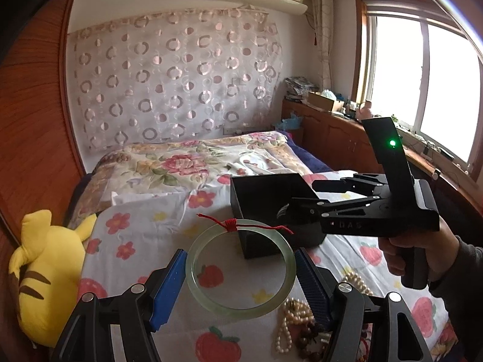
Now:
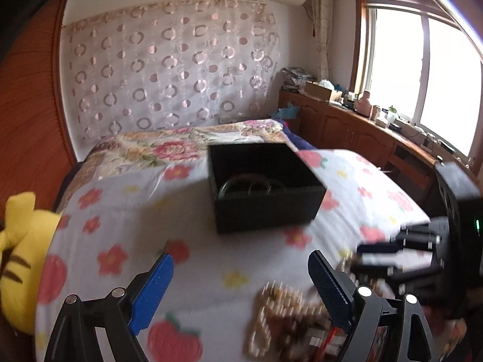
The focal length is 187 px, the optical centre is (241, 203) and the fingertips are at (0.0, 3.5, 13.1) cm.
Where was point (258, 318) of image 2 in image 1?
[282, 325]
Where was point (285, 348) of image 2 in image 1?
[303, 347]
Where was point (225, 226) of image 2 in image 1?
[251, 251]
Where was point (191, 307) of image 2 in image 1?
[230, 321]
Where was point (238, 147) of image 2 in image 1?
[257, 178]
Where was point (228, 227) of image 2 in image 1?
[253, 252]
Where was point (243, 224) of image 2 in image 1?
[266, 249]
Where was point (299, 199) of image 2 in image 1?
[311, 226]
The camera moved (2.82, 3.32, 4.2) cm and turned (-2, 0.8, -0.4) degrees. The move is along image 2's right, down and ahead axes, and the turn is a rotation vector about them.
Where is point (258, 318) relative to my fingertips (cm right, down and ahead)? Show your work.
Same point in image 1: (282, 325)
Lens distortion: too large to triangulate
Depth ~ 13.9 cm
Right of the camera ~ 1.5 cm
Down from the camera ~ 9.9 cm
From the fingertips = (right, down, depth) - fingertips = (1.5, 9.9, 13.9) - (0.0, 3.5, 13.1) = (1.5, 6.4, 0.8) cm
Between the fingers? no
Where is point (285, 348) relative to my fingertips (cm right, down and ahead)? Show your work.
Same point in image 1: (303, 347)
Lens distortion: too large to triangulate
Depth ~ 11.4 cm
Right of the camera ~ 3.6 cm
Down from the camera ~ 11.7 cm
From the fingertips = (right, down, depth) - fingertips = (3.6, 11.7, 11.4) - (0.0, 3.5, 13.1) = (3.6, 8.2, -1.7) cm
Between the fingers? no
